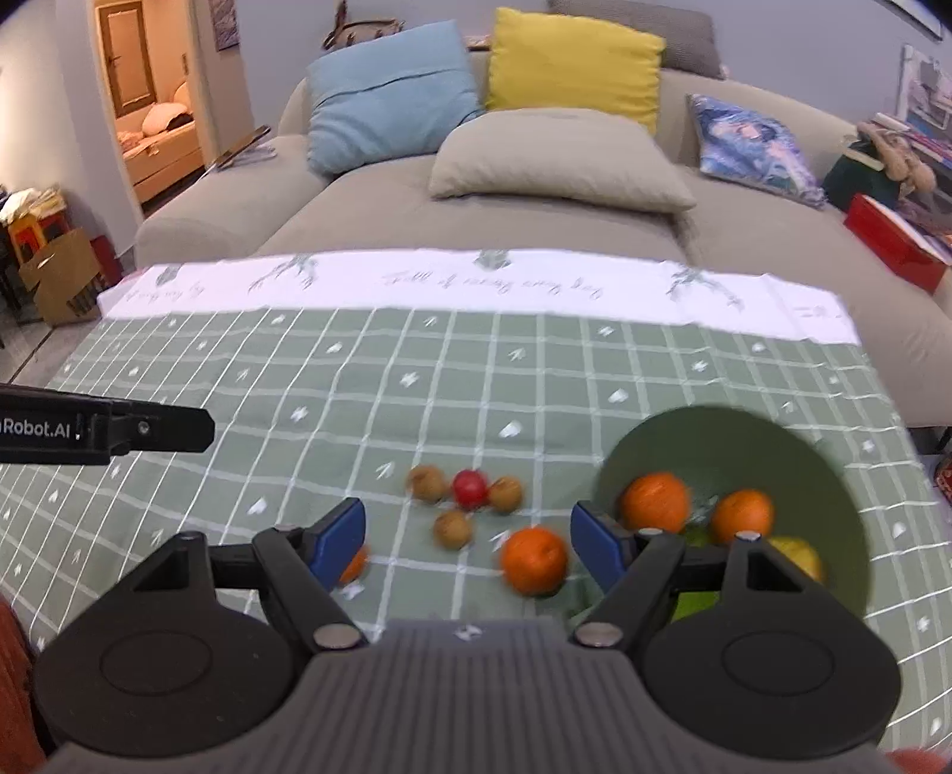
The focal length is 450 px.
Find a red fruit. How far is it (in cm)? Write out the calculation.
Location: (470, 487)
Opposite edges: (470, 470), (470, 509)
Apparent span = 509 - 470 = 39 px
Real span: about 2.8 cm
Distance from the camera = focal length * real span / apparent span = 450 * 2.8 / 39 = 32.3 cm
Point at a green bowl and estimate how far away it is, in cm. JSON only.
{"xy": [722, 450], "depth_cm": 27.7}
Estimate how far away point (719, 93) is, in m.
0.87
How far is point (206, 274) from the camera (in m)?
0.62
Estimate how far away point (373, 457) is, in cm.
35.2
